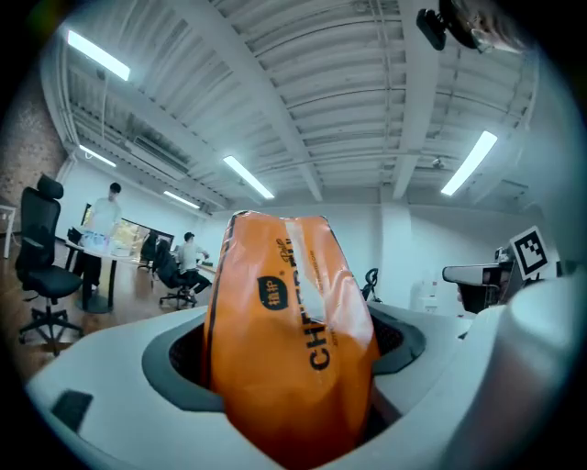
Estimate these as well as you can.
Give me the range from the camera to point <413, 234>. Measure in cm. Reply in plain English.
I'd say 204 cm.

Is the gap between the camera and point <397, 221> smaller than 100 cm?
No.

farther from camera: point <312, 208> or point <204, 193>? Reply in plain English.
The more distant is point <204, 193>.

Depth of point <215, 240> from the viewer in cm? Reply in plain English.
423 cm or so.

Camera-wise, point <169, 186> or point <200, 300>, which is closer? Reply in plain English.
That would be point <200, 300>.

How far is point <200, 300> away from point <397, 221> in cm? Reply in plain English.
Around 418 cm, point to point.

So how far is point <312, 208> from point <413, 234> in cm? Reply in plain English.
Roughly 211 cm in a straight line.

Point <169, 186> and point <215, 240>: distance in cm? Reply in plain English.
It's about 233 cm.

